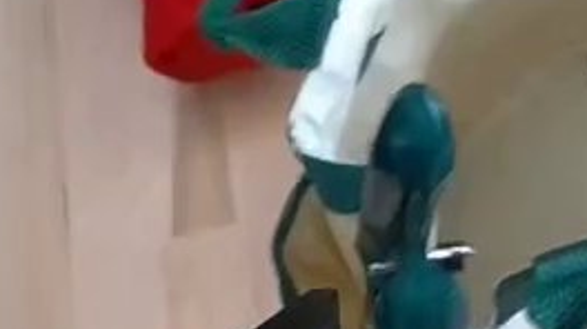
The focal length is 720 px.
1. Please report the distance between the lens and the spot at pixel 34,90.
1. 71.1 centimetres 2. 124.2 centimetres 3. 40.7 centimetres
3
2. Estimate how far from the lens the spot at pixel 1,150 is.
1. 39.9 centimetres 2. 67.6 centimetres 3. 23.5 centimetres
1
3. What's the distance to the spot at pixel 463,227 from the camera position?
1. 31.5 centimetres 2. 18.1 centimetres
1
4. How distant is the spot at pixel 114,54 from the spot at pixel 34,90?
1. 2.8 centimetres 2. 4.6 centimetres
2
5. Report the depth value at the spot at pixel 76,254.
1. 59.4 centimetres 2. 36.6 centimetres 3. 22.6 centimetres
2
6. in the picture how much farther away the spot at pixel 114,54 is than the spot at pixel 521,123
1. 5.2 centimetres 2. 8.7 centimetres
2
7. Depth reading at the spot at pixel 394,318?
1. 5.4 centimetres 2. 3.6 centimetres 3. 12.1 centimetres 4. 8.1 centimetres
3
